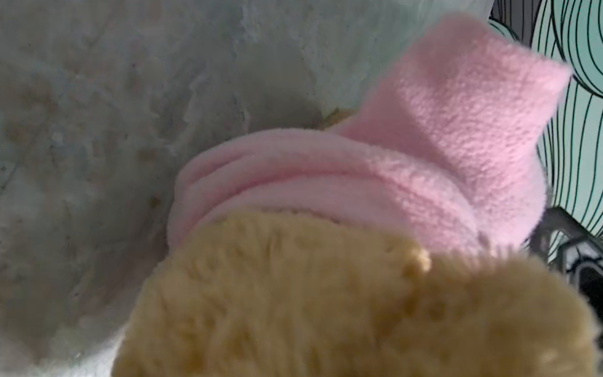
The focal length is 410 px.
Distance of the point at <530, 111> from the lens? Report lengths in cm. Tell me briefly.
Close to 12.6 centimetres.
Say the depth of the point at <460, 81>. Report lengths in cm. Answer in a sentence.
The camera is 12.2 centimetres from the point at <460, 81>.
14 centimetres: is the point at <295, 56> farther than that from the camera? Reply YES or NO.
YES
